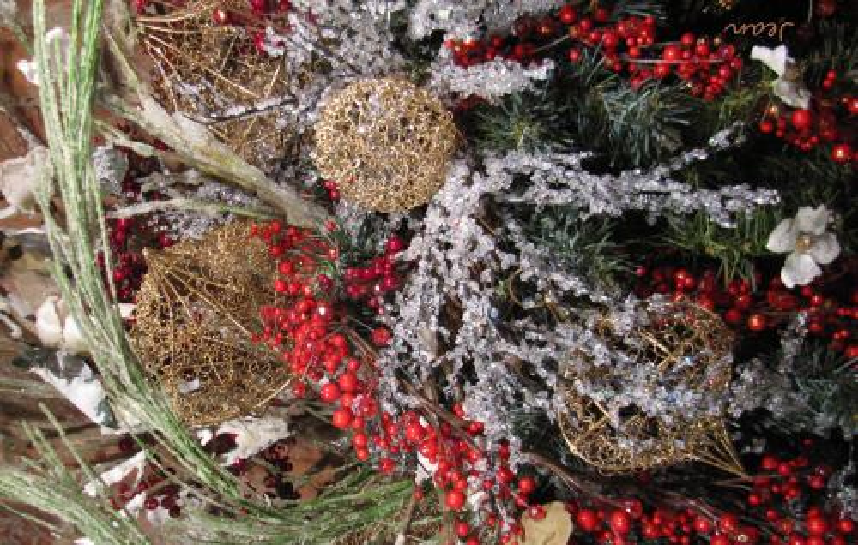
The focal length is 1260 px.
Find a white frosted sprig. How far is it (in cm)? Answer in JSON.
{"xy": [623, 189], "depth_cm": 67.7}
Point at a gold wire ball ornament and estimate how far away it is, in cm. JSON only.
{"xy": [208, 326], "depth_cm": 73.5}
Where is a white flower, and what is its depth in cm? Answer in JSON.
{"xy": [803, 245], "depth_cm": 66.1}
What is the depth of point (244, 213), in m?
0.779
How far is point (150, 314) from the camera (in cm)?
73.2
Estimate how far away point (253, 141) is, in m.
0.754
